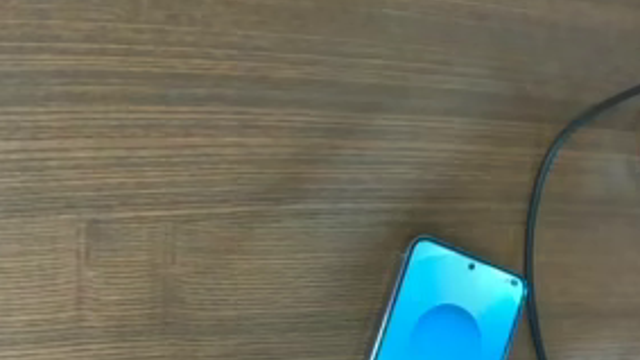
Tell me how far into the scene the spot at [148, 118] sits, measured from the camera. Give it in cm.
30.8 cm

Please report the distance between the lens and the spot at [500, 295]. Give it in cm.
36.4 cm

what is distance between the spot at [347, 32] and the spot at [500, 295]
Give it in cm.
14.6 cm

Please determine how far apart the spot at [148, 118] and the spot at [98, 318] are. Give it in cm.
8.6 cm

